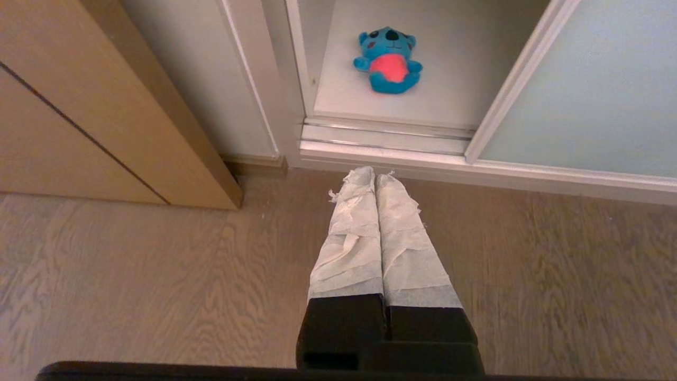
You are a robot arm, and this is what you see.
Operator: Depth ordering question: pixel column 157, row 337 in front of pixel column 430, row 63 relative to the camera? Yes or no?
Robot: yes
Operator: Please identify which of pixel column 211, row 164 and pixel column 40, row 263 is nearest the camera.
Robot: pixel column 211, row 164
Operator: How much distance lies between pixel column 157, row 337 and pixel column 430, row 63, point to point?
Robot: around 84.6 cm
